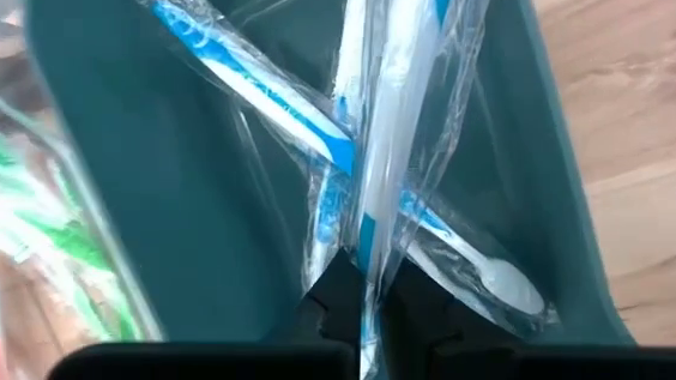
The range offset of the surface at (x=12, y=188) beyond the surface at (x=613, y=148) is 3 inches.
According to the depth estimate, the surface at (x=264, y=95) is 5 inches from the camera.
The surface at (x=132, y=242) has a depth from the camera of 5 inches.
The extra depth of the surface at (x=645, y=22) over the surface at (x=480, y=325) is 3 inches.
